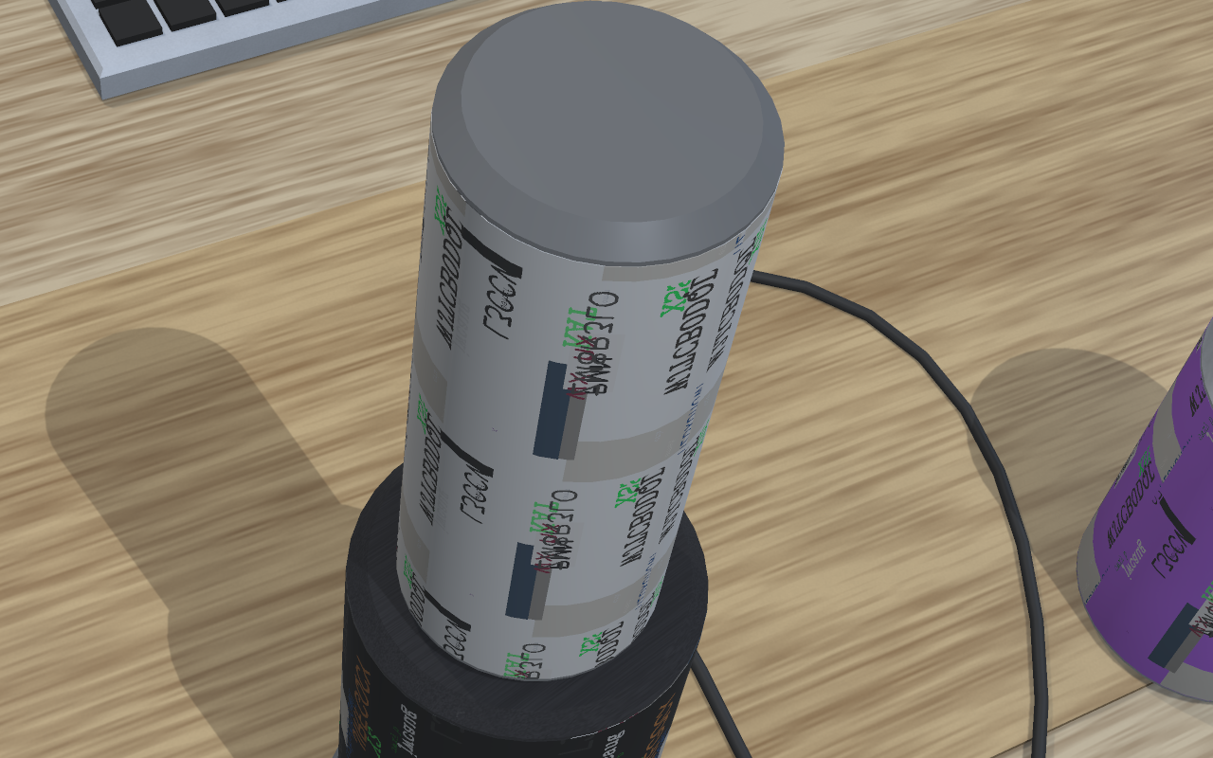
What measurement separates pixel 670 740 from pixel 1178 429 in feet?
0.522

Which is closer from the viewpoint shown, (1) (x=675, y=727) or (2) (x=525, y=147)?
(2) (x=525, y=147)

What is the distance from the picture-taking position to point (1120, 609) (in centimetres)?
56.2

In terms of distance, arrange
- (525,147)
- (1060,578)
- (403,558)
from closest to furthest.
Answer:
(525,147)
(403,558)
(1060,578)

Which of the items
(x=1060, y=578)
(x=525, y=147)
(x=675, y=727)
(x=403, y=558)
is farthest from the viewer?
(x=1060, y=578)

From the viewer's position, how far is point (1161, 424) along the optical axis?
20.94 inches

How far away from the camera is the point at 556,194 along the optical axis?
0.924 ft

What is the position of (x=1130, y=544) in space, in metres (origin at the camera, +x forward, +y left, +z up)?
(0.550, -0.145, -0.046)

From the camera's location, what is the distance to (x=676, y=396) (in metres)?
0.315

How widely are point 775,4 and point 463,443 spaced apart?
0.435 m

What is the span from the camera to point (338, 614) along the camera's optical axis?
553 millimetres

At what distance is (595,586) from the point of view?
1.168ft

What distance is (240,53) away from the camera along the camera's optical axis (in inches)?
26.44

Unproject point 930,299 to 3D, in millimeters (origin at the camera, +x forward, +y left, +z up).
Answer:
(650, -106, 26)

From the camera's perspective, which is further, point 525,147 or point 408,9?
point 408,9

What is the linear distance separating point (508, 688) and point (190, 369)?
245 millimetres

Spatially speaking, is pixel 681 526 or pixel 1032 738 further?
pixel 1032 738

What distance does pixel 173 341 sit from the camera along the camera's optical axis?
0.602 metres

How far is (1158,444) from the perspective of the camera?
0.531m

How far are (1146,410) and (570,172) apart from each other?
393mm

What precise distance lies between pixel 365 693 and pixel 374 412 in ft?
0.655

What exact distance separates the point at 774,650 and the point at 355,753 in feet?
0.549

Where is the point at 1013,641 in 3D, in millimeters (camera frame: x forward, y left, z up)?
(576, -118, -76)
